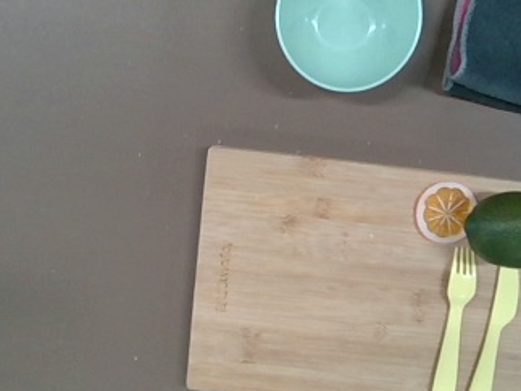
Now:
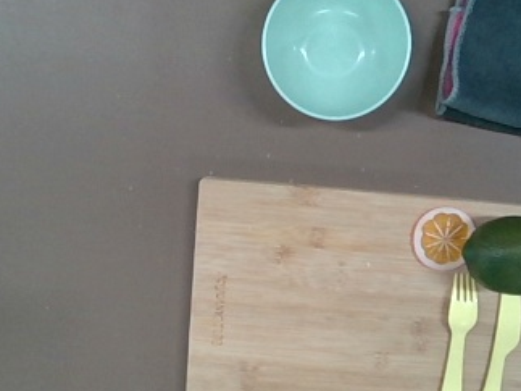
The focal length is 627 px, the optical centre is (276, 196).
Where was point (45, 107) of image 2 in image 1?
[56, 71]
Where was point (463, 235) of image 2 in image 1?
[465, 209]
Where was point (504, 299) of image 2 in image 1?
[502, 273]
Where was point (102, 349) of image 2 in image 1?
[106, 313]
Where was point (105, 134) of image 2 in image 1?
[115, 101]
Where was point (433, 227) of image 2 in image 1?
[435, 200]
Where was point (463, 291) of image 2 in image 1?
[463, 264]
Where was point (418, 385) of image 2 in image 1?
[416, 355]
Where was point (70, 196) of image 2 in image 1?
[78, 161]
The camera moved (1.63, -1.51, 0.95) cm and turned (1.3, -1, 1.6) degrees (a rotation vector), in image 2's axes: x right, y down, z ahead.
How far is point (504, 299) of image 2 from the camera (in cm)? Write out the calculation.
In image 1: (502, 273)
Lens distortion: small
With the camera's turn undone = (502, 273) rotated by (-1.3, 1, -1.6) degrees = (517, 281)
Shift in y = 281 - 299 = -18 px
Pixels from centre = 281 - 196 = 85 px
Depth = (focal length * move down - pixels from centre * move ahead) / shift = (627 * (-1.51) - 85 * 0.95) / (-18) = (-946.77 - 80.75) / (-18) = -1027.52 / (-18) = 57.1 cm
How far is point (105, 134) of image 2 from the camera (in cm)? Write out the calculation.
In image 1: (115, 101)
Lens distortion: small
With the camera's turn undone = (115, 101) rotated by (-1.3, 1, -1.6) degrees = (125, 120)
Shift in x = 125 - 105 = 20 px
Pixels from centre = 125 - 276 = -151 px
Depth = (focal length * move right - pixels from centre * move ahead) / shift = (627 * 1.63 - (-151) * 0.95) / 20 = (1022.01 - (-143.45)) / 20 = 1165.46 / 20 = 58.3 cm
